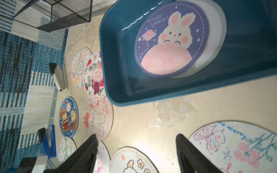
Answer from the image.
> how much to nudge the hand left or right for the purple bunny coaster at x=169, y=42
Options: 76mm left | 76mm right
76mm right
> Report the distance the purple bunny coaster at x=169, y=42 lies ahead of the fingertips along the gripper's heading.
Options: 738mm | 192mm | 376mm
192mm
